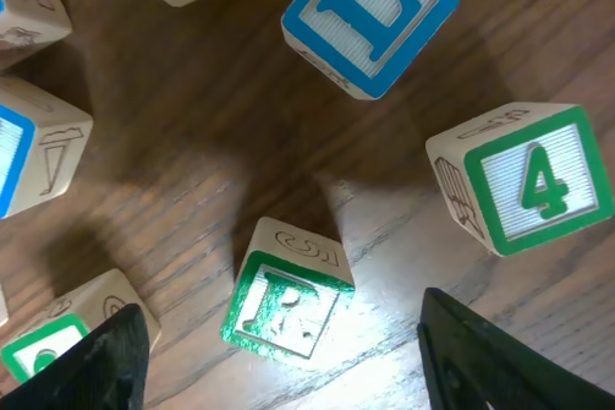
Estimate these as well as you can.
- If this photo were rotated 90 degrees clockwise, would the wooden cube at (x=364, y=17) be above or below the block at (x=0, y=136)?
= below
- To put a marker next to the wooden cube at (x=364, y=17) on the side nearest the block at (x=0, y=136), should it go on the right or left of the wooden cube at (x=364, y=17) in the photo?
= left
- If you convert top-origin pixel y to y-up coordinates using y' = height - y, which has the larger y', the block at (x=0, y=136) or the wooden cube at (x=364, y=17)?
= the wooden cube
